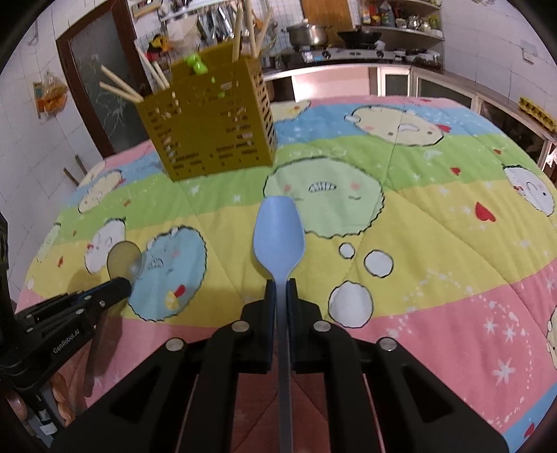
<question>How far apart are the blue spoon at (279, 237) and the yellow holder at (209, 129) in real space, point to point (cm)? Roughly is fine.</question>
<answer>Around 17 centimetres</answer>
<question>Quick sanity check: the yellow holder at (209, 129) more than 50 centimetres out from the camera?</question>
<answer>No</answer>
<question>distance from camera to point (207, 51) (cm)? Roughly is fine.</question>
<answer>Around 20 centimetres</answer>
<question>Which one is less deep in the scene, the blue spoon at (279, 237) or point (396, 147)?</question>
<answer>The blue spoon at (279, 237)</answer>
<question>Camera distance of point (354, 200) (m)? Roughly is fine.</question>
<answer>Around 0.18 metres</answer>
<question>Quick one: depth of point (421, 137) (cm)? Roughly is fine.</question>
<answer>Around 22 centimetres</answer>
